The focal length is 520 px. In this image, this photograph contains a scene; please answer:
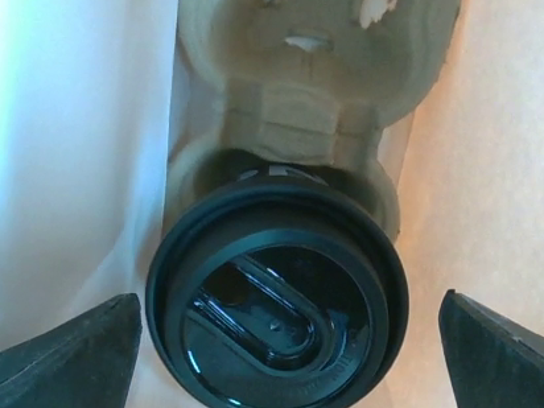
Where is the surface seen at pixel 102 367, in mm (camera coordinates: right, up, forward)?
(-39, -38, 118)

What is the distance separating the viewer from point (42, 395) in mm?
91

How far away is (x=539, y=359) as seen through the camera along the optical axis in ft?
0.290

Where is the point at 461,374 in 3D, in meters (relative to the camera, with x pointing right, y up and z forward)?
(0.048, -0.043, 0.126)

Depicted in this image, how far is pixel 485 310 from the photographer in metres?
0.120

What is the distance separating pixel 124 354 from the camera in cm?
13.4

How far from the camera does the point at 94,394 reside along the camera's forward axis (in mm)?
113

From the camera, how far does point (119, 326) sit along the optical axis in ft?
0.425

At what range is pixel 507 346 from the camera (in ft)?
0.325

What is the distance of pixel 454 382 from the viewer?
131 mm

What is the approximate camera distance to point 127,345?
135mm

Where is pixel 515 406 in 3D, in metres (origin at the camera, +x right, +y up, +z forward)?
(0.046, -0.038, 0.094)
